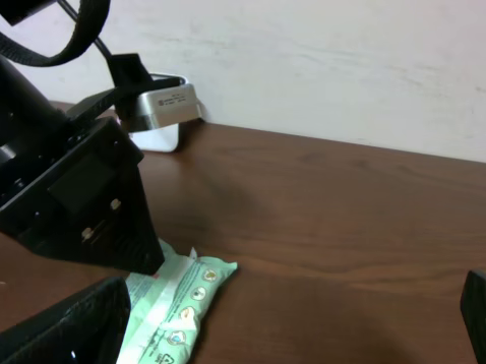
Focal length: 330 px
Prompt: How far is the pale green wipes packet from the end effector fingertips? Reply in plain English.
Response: Right now, the pale green wipes packet is 18.6 cm from the gripper tips.

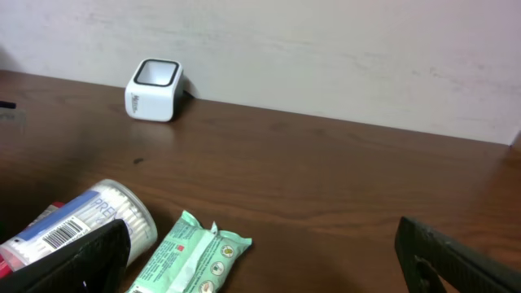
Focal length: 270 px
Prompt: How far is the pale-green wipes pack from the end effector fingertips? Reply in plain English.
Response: Right now, the pale-green wipes pack is 16.4 cm from the gripper tips.

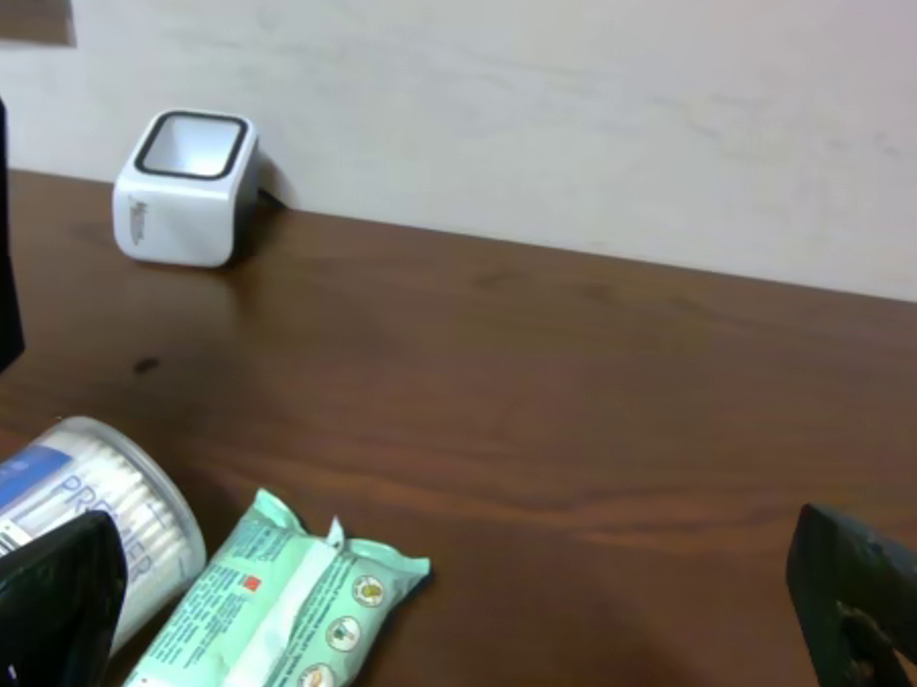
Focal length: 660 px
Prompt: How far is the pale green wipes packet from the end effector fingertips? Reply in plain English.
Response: Right now, the pale green wipes packet is 15.9 cm from the gripper tips.

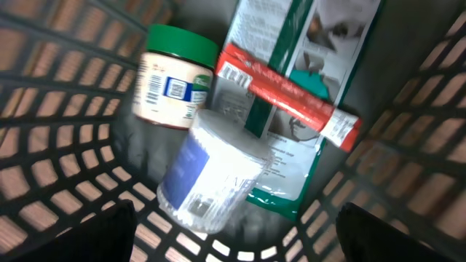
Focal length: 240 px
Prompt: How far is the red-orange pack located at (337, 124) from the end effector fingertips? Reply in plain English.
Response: Right now, the red-orange pack is 17.1 cm from the gripper tips.

